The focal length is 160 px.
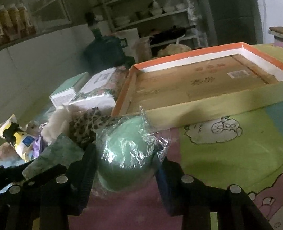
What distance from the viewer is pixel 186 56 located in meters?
0.37

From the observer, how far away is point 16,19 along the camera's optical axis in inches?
17.33

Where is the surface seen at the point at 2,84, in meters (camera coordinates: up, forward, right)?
(0.097, 0.397, -0.467)

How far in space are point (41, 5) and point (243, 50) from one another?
1.10m

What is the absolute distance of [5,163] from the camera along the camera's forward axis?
0.732ft

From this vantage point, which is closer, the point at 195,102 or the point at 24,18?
the point at 195,102

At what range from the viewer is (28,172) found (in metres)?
0.13

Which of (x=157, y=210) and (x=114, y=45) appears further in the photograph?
(x=114, y=45)

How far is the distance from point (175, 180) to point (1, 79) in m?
0.60

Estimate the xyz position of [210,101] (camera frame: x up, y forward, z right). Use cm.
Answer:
(1.5, 18.2, 8.3)

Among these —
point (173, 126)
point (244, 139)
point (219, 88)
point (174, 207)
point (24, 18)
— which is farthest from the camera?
point (24, 18)

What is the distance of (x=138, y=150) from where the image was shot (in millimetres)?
100

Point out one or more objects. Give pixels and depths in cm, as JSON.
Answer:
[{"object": "cartoon-print tabletop", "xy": [248, 144], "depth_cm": 14.8}]

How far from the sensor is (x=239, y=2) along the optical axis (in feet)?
4.23

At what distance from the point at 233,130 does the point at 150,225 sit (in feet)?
0.45

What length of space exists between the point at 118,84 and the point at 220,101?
0.540 ft

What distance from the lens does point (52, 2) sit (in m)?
0.84

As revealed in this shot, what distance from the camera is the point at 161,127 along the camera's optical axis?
211 millimetres
